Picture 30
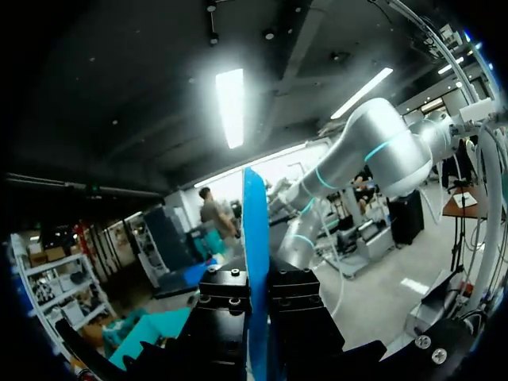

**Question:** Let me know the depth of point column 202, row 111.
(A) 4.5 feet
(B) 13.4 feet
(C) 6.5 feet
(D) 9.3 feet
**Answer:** D

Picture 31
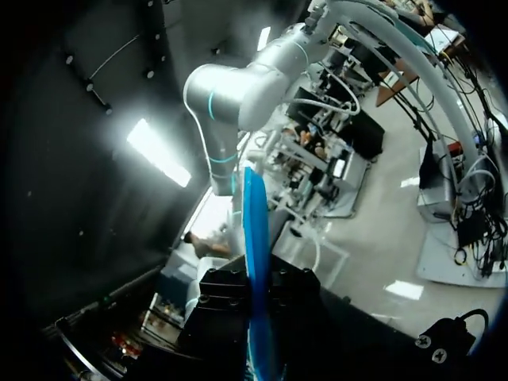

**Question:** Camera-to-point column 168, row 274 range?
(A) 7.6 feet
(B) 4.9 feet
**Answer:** B

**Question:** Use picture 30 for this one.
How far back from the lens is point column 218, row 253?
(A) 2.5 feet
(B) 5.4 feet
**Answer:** B

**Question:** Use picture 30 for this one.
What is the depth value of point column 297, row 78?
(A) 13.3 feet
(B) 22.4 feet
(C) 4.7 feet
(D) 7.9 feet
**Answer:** D

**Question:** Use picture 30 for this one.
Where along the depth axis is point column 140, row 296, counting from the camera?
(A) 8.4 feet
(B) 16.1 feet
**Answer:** A

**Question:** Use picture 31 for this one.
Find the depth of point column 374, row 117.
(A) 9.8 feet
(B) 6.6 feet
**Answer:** B

